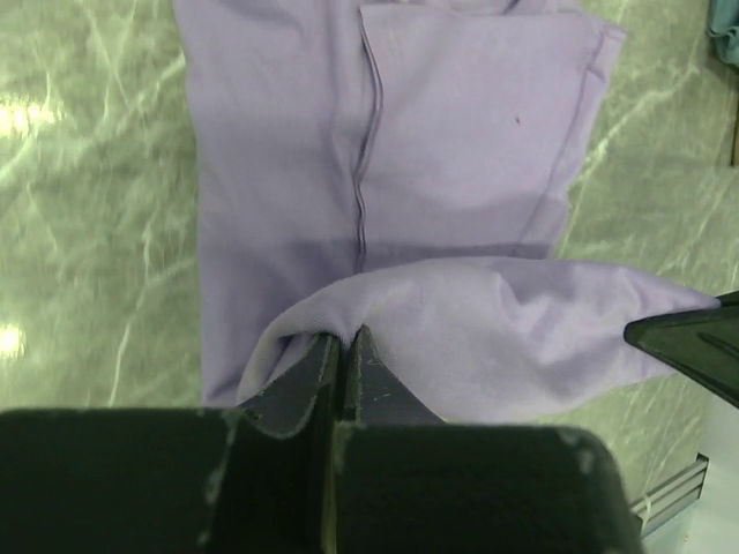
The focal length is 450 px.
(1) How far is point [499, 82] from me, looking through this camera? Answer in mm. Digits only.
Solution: 290
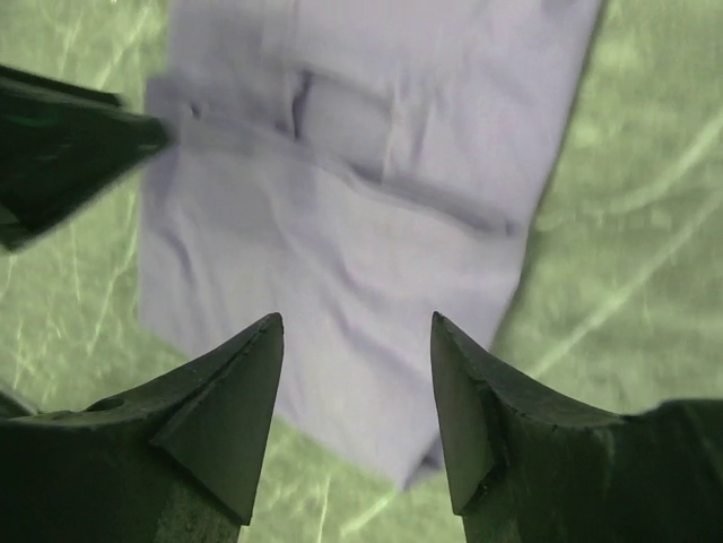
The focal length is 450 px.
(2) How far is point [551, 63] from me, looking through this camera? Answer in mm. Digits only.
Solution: 206
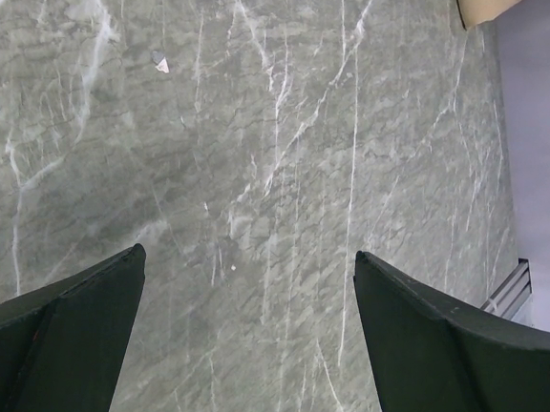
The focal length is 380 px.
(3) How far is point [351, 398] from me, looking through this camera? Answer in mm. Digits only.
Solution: 400
